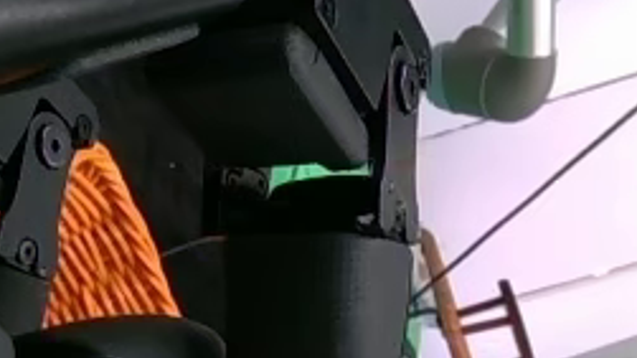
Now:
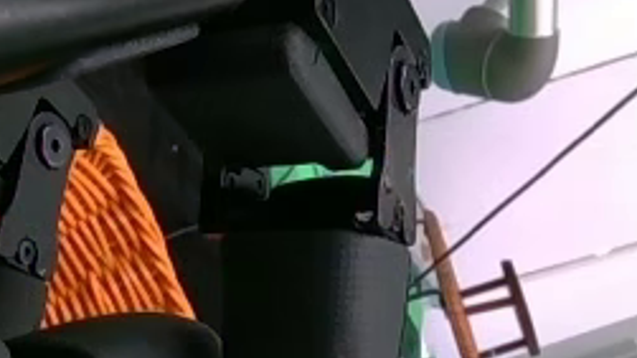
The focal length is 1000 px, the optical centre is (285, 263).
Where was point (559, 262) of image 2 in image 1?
[557, 282]
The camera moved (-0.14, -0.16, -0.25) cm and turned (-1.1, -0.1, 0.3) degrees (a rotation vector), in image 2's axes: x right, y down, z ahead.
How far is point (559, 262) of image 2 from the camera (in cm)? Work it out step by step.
Same point in image 1: (557, 282)
Lens distortion: small
With the camera's turn undone = (557, 282) rotated by (1.1, 0.1, -0.3) degrees = (559, 261)
Disparity in y = 261 − 262 = -1 px, too small to triangulate
Depth by eye ≈ 206.9 cm
